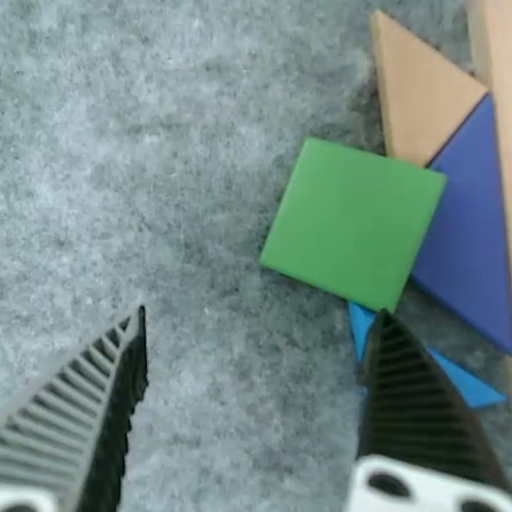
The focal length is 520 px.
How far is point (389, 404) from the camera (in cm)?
9.7
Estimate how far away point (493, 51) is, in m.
0.13
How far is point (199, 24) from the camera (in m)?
0.14
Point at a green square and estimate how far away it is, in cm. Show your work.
Position in the image: (355, 220)
Endpoints: (283, 191), (419, 247)
Size in pixels = sqrt((419 - 283)**2 + (247 - 191)**2) = 147 px
Physical size ~ 3.4 cm
Distance from the camera = focal length * physical size / size in pixels = 520 * 3.4 / 147 = 12.0 cm
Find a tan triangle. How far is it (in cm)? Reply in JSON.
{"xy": [419, 90], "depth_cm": 13.0}
